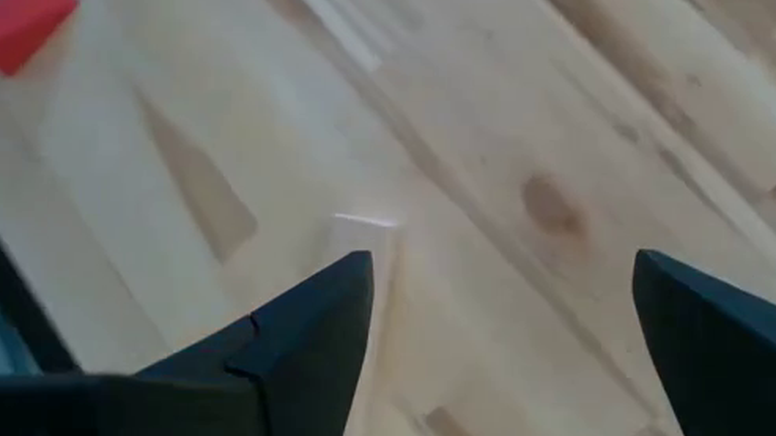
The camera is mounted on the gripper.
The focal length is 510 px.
### Where is the red block relative to my fingertips, in my own frame (cm)? No need to be exact. Digits only. Count right and up and forward as positive.
(-27, 4, 20)

